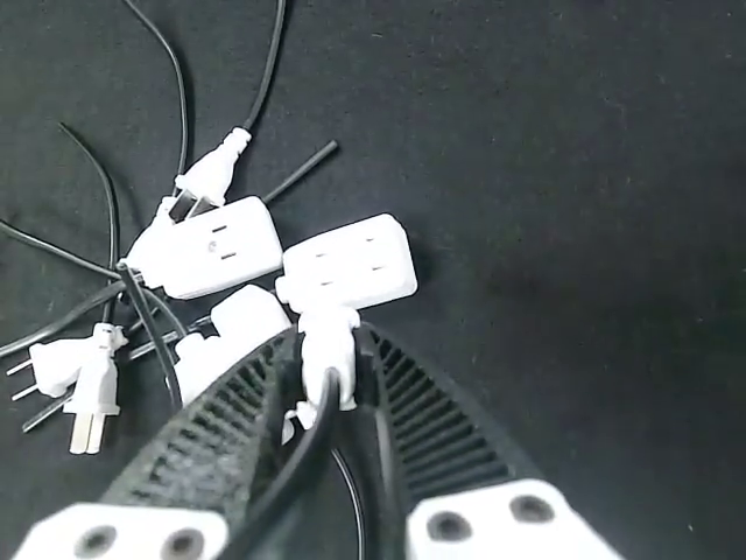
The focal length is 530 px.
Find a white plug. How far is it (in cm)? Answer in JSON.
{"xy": [356, 265], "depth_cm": 19.7}
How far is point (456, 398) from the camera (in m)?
0.10
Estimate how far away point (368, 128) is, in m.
0.24
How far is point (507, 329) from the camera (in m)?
0.20
